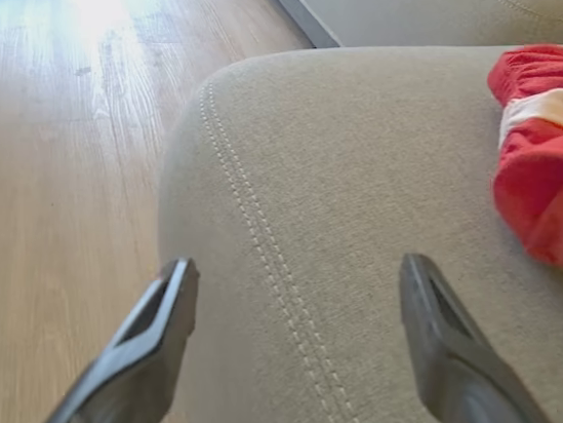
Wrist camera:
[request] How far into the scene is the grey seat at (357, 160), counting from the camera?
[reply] 0.262 m.
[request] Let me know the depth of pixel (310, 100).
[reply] 0.309 m.
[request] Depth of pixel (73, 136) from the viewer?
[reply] 0.829 m.
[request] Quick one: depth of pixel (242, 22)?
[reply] 1.218 m.
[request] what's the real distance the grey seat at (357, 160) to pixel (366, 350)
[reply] 0.106 m.
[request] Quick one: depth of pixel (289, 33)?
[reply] 1.209 m.
